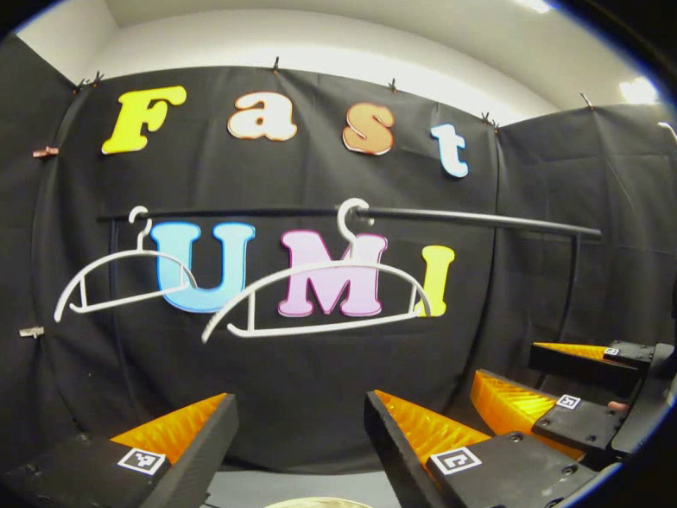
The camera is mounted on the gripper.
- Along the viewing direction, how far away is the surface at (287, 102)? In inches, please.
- 32.8 inches or so.
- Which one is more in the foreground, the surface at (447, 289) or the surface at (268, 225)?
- The surface at (268, 225) is closer.
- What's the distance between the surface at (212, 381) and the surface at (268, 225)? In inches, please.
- The distance is about 26.1 inches.
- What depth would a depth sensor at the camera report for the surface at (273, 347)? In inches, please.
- Somewhere near 33.8 inches.
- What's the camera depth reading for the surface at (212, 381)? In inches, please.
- Looks like 32.1 inches.
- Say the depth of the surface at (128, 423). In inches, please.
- I'd estimate 26.7 inches.
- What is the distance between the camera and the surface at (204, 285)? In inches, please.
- Around 30.8 inches.
